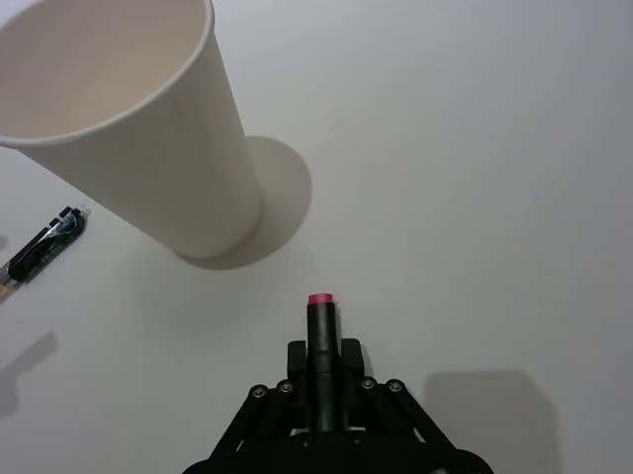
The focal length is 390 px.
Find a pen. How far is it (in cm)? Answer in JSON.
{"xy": [53, 239], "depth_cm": 22.6}
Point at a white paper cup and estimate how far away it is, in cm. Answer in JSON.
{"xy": [117, 101], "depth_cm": 17.6}
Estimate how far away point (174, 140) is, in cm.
13.0
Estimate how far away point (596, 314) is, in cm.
17.6
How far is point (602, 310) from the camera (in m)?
0.18
